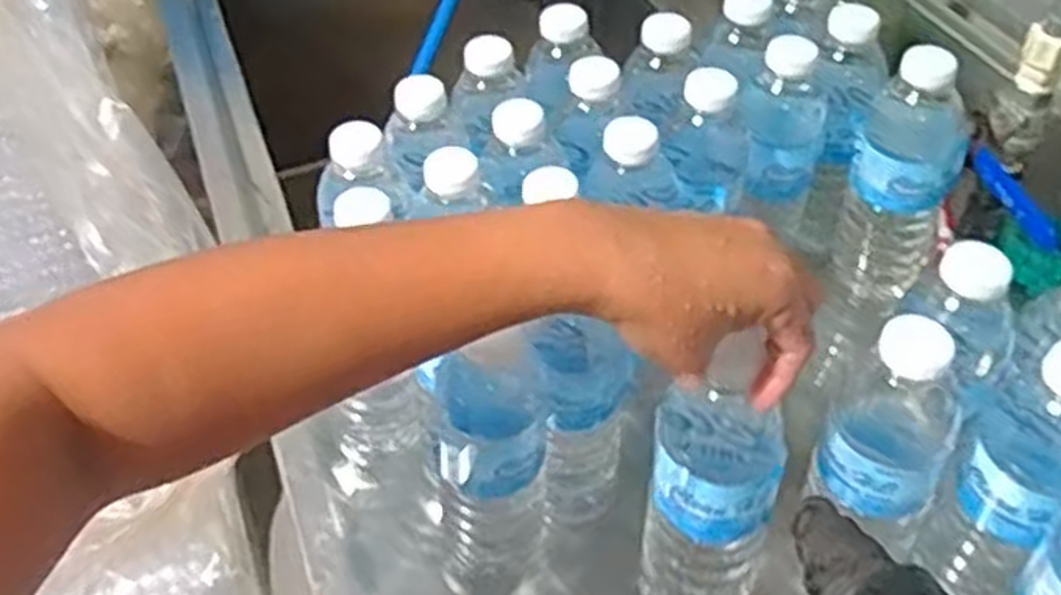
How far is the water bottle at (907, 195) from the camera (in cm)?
69.3
